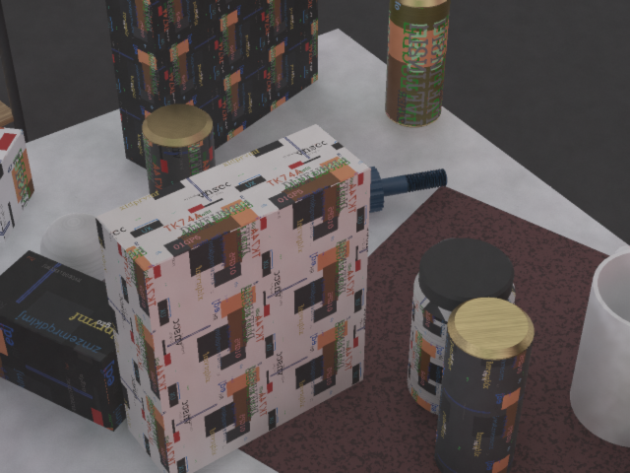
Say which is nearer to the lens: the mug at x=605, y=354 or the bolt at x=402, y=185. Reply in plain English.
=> The nearer one is the mug.
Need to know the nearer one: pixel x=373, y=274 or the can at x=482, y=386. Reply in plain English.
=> The can at x=482, y=386 is in front.
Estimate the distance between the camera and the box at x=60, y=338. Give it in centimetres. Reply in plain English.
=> About 82.0 cm.
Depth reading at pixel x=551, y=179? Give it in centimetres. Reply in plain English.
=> 245.8 cm.
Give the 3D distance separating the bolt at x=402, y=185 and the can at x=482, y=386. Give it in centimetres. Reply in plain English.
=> They're about 31.2 cm apart.
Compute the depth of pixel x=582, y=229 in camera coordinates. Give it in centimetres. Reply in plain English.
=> Close to 101.6 cm.
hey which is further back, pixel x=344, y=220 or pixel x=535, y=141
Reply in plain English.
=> Pixel x=535, y=141 sits farther back.
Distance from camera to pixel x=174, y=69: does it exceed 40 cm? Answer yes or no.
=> yes
